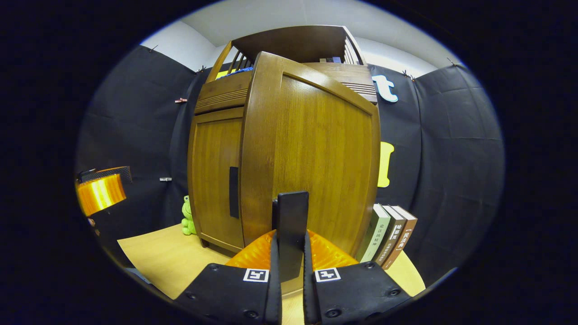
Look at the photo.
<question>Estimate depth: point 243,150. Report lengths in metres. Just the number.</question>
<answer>0.111</answer>
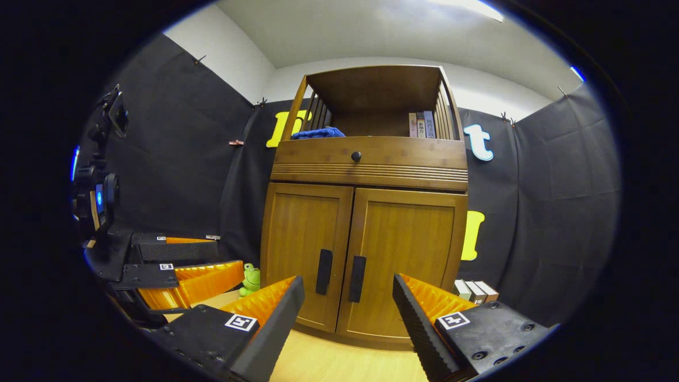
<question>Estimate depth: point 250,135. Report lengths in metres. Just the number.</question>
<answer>1.187</answer>
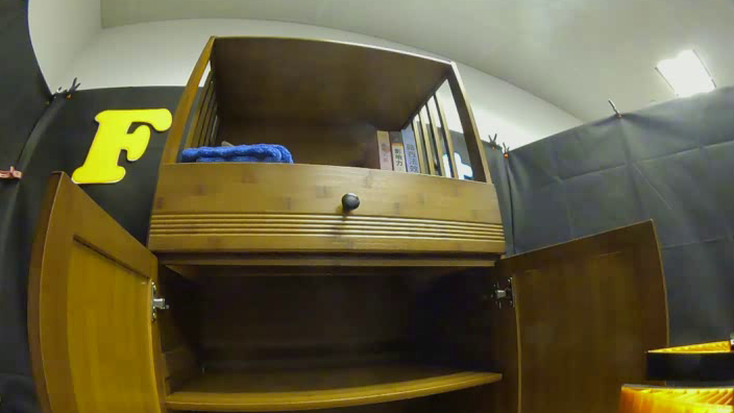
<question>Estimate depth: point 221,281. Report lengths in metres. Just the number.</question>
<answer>0.732</answer>
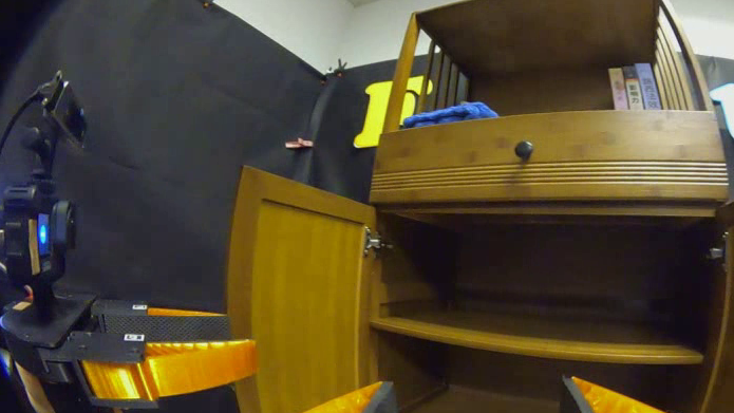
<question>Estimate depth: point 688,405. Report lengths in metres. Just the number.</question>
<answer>0.228</answer>
